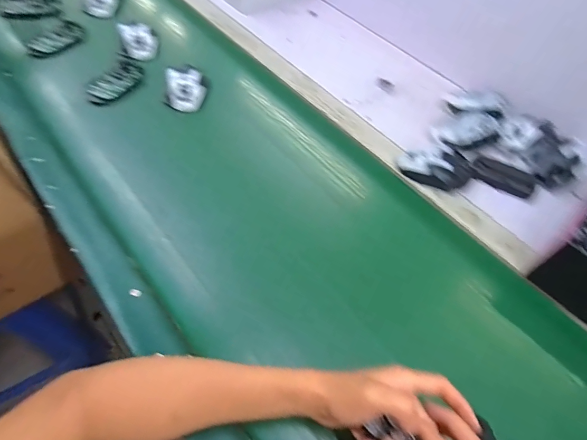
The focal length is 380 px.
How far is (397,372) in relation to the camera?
1.158ft

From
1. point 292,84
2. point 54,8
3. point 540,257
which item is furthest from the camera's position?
point 54,8

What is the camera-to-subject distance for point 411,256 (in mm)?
611

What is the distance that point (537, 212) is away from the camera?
0.563m

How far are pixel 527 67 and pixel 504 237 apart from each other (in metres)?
0.578

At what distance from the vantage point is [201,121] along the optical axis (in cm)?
65.3

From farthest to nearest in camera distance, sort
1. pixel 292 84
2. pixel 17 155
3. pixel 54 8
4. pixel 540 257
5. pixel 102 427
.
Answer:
pixel 54 8, pixel 292 84, pixel 17 155, pixel 540 257, pixel 102 427

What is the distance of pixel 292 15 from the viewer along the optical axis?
879mm

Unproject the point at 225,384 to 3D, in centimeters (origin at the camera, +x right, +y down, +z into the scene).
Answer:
(-6.4, 15.4, 35.6)

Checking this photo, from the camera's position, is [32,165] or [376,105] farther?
[376,105]

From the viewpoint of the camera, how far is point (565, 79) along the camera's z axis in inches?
32.94

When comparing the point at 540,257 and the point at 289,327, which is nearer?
the point at 540,257

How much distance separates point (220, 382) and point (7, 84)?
67.0cm

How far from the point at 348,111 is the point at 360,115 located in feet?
0.076

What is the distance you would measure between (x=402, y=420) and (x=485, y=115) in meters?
0.555

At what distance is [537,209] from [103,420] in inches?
24.03

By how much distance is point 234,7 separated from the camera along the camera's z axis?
884mm

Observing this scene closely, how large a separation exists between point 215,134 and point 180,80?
4.57 inches

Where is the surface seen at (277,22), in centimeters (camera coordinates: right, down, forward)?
(-3.7, -44.8, 86.2)

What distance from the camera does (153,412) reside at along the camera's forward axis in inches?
13.46

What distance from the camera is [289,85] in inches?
28.43

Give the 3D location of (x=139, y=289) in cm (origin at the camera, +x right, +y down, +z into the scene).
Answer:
(-19.0, 8.6, 46.8)

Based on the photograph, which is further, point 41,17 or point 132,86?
point 41,17
